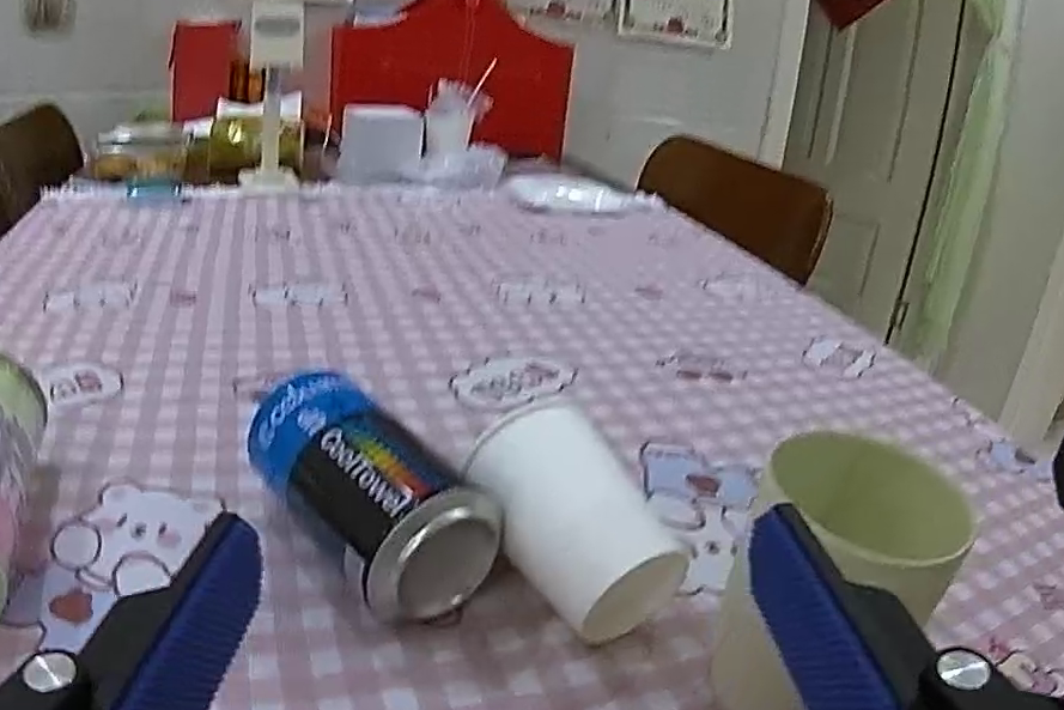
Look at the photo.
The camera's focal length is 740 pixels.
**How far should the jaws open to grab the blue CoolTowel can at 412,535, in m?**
About 0.056 meters.

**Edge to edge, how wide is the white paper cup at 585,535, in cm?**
About 5.8 centimeters.

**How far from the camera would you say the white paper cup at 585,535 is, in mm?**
Approximately 271 millimeters.

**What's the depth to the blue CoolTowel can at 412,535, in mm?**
Looks like 254 millimeters.

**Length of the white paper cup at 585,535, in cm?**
I'd put the white paper cup at 585,535 at 10.2 centimeters.

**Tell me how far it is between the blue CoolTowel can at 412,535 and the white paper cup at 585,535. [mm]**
It comes to 66 millimeters.

